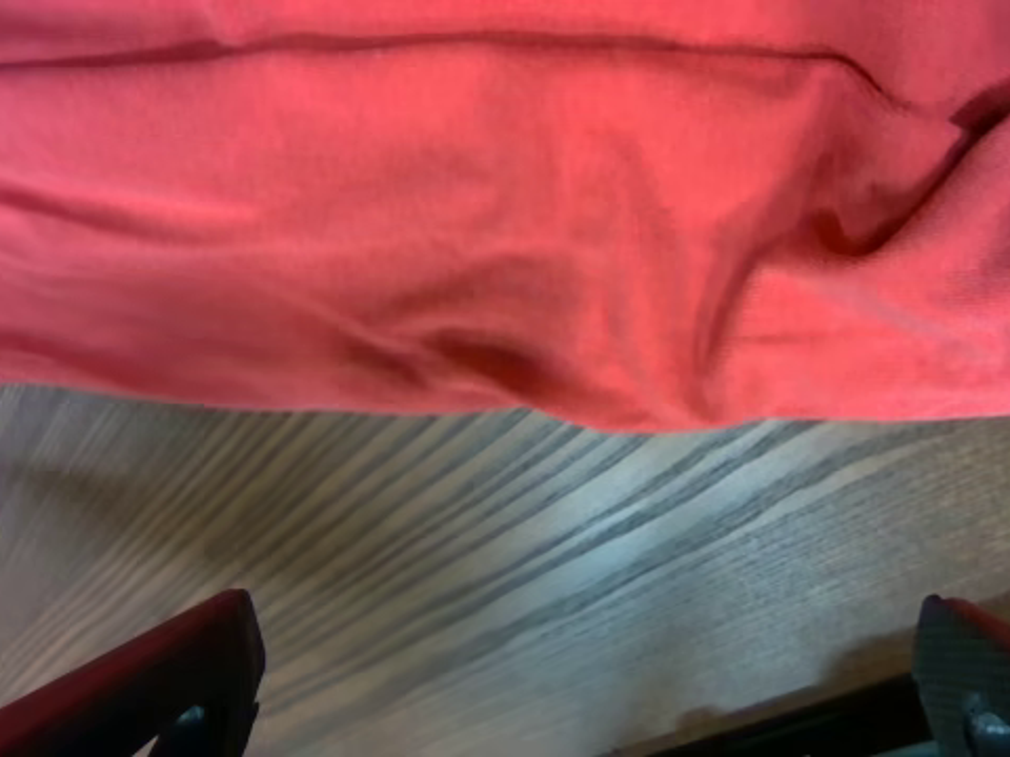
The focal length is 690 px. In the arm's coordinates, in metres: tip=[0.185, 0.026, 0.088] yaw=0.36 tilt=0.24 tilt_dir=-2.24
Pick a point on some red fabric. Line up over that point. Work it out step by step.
Red fabric: pixel (634, 213)
Spot straight below the gripper: (682, 313)
Gap right in the picture ~ -0.013 m
Gap up in the picture ~ 0.025 m
Picture right, in the arm's axes = (cos(yaw), sin(yaw)) = (cos(0.36), sin(0.36)) = (0.936, 0.352)
Picture up, in the arm's axes = (-sin(yaw), cos(yaw)) = (-0.352, 0.936)
Move = gap right * picture right + gap up * picture up = -0.013 * (0.936, 0.352) + 0.025 * (-0.352, 0.936) = (-0.021, 0.019) m
Target = tip + move = (0.185, 0.026) + (-0.021, 0.019) = (0.164, 0.045) m
Distance to move = sqrt((-0.021)**2 + 0.019**2) = 0.028 m
Lined up before the move (within 0.02 m)? 0.028 >= 0.02, so no
